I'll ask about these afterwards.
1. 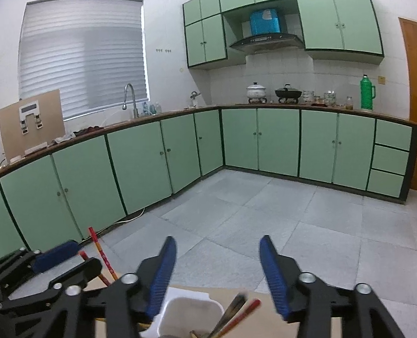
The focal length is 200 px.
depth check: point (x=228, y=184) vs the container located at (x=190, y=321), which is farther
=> point (x=228, y=184)
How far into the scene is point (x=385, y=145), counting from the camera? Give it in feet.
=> about 4.0ft
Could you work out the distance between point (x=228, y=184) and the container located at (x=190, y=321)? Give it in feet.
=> about 6.1ft
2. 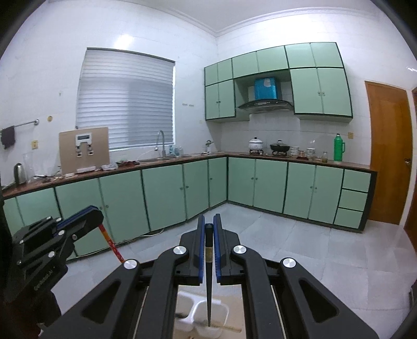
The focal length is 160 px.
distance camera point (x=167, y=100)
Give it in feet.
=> about 6.9ft
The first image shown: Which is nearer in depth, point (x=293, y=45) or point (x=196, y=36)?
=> point (x=293, y=45)
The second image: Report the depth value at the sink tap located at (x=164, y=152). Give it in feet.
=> about 6.6ft
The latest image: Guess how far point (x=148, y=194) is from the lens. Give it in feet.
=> about 5.0ft
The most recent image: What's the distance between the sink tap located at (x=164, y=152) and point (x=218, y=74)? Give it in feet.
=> about 5.4ft
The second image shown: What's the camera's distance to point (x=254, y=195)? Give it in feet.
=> about 7.3ft
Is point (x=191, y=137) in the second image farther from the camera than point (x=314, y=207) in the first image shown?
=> yep
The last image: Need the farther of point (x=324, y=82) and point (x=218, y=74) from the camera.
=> point (x=218, y=74)
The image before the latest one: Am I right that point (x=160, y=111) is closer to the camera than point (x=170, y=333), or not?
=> nope
